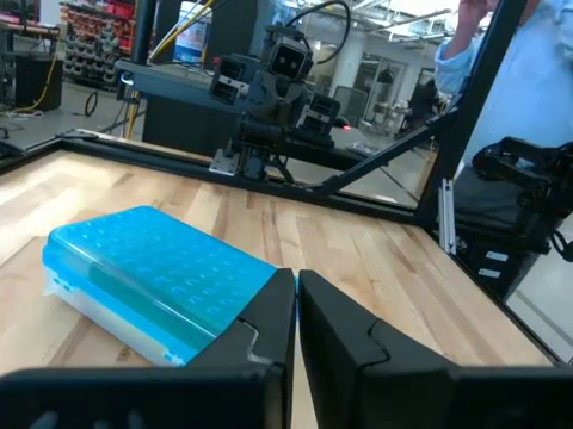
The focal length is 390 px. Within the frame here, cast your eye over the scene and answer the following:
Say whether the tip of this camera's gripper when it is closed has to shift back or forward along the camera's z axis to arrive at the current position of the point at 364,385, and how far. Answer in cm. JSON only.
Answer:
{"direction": "back", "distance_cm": 5.3}

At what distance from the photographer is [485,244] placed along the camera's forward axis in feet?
2.489

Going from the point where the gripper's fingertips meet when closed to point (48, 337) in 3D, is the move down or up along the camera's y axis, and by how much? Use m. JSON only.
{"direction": "down", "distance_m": 0.076}

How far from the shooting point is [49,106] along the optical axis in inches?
138.66

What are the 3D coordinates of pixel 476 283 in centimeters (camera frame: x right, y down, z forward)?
(28.0, 10.1, 58.6)

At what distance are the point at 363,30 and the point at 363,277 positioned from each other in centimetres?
410.1

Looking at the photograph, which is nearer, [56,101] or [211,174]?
[211,174]

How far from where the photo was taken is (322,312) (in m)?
0.079

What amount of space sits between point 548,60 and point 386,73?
345.6 cm

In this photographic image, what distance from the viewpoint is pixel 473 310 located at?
50.4 centimetres

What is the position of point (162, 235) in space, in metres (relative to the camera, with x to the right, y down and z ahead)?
(-0.114, 0.019, 0.350)

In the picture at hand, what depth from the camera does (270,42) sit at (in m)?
0.564

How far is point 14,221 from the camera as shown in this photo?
42.1 cm

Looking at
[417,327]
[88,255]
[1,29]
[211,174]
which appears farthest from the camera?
[1,29]

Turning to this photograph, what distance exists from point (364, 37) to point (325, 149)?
11.895 feet

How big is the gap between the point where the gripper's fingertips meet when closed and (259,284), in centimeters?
21.0

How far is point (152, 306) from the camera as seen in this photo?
0.891 feet

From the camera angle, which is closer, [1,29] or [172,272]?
[172,272]

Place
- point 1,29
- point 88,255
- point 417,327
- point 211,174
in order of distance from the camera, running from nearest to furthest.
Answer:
point 88,255, point 417,327, point 211,174, point 1,29

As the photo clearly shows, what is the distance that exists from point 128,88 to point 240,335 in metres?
1.147

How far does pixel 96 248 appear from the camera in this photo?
30.3cm

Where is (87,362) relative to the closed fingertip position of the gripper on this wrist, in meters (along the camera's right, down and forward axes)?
(-0.151, 0.091, 0.167)

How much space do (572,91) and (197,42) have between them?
3.522ft

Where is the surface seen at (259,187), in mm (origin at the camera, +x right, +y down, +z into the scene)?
(-52, -50, 726)

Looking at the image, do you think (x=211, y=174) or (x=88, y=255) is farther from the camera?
(x=211, y=174)

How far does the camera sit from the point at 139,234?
0.341 metres

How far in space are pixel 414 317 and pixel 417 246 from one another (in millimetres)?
237
